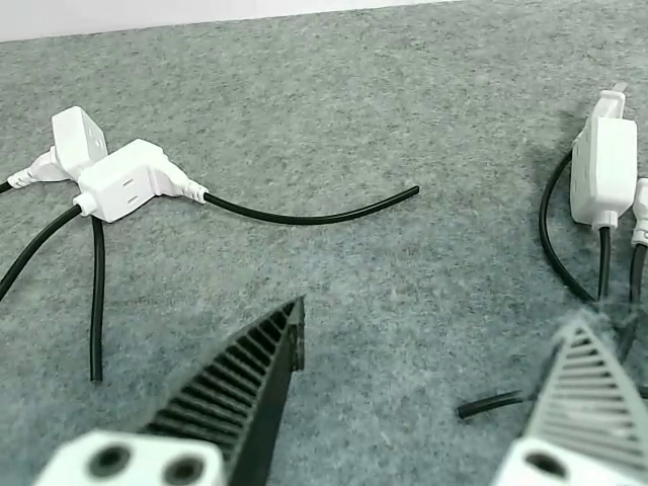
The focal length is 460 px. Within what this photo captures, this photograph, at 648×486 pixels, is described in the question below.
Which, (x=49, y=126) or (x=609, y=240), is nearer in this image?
(x=609, y=240)

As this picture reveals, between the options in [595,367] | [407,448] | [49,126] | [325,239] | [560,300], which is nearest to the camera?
[595,367]

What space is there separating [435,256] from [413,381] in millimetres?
65

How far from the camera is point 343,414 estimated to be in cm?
18.3

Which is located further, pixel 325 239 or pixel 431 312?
pixel 325 239

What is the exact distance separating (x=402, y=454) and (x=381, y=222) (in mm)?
114

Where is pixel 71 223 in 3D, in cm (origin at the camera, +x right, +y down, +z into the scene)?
(-14.7, -1.2, 26.8)

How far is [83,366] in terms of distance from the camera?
210 millimetres

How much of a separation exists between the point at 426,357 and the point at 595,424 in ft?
0.35

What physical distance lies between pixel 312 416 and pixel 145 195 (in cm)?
15.8

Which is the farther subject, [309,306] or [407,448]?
[309,306]

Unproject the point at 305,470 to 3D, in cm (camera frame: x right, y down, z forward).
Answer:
(-0.7, 8.5, 17.2)

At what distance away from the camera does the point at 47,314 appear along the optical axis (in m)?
0.23

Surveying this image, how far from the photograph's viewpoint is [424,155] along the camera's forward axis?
27.0cm

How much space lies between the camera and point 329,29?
0.37 metres

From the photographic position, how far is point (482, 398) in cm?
18.1

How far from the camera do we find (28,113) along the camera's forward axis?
1.140 ft

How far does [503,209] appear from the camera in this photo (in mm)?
238

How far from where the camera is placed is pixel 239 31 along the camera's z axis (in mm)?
385

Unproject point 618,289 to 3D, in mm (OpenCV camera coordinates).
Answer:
(130, 20, 203)

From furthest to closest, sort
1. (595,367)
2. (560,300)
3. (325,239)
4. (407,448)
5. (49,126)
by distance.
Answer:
(49,126)
(325,239)
(560,300)
(407,448)
(595,367)

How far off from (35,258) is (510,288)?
0.817 ft

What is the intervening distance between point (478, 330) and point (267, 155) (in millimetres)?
163
